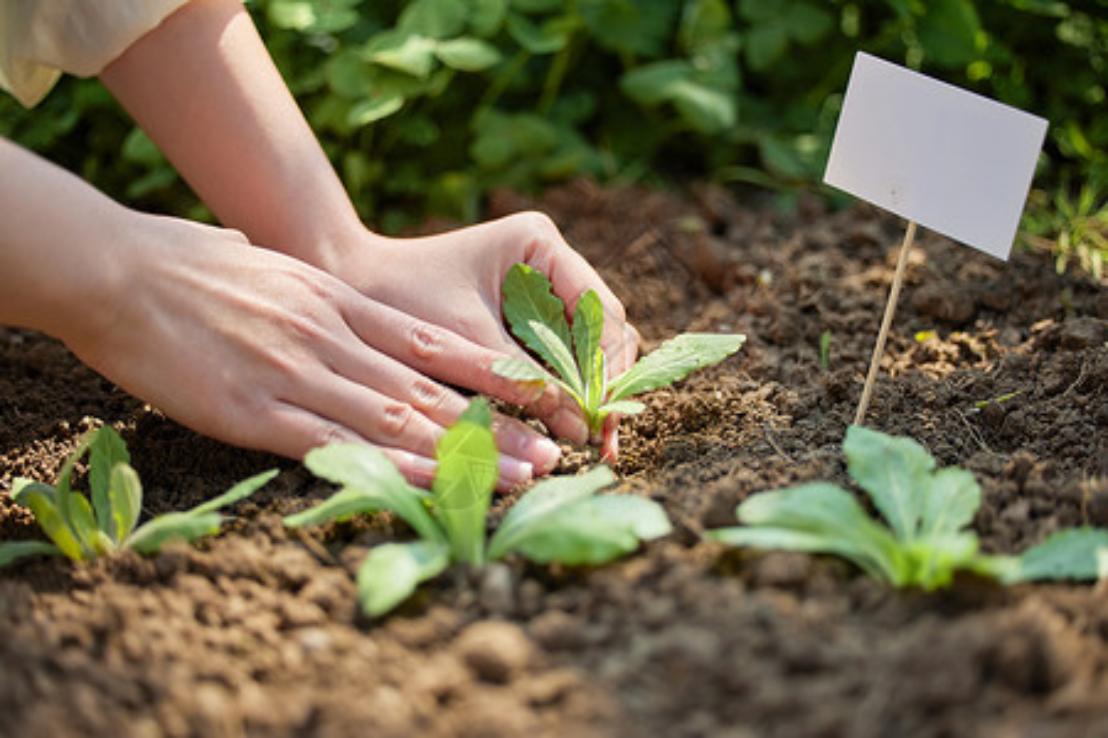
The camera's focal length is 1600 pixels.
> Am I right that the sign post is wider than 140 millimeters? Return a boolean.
false
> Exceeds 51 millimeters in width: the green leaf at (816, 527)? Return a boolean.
false
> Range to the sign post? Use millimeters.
~601 millimeters
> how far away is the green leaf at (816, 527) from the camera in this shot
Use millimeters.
~516 millimeters
